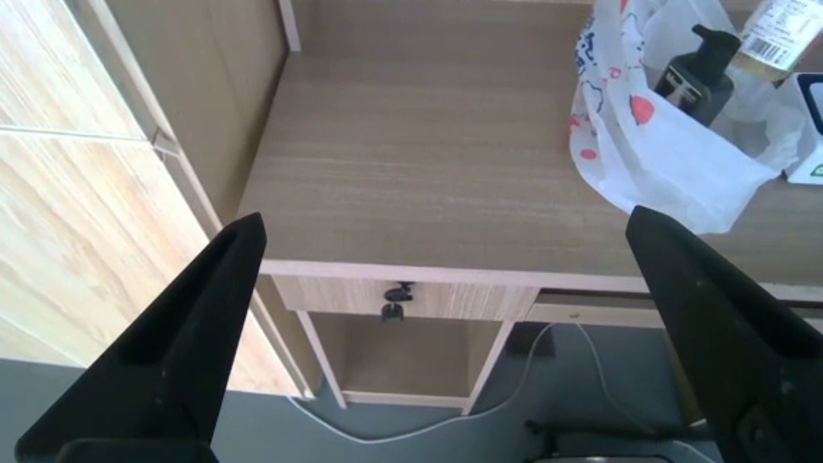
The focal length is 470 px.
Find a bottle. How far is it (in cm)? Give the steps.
Location: (695, 83)
Edges: (682, 55), (732, 88)
Apparent size = √((732 − 682)² + (88 − 55)²) = 60 px
True size ≈ 5.6 cm
Distance = focal length × true size ÷ apparent size = 470 × 5.6 ÷ 60 = 43.9 cm
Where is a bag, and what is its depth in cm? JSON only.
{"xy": [661, 164], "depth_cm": 43.3}
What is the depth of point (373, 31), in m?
0.650
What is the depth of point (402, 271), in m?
0.444
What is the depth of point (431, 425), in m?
1.040
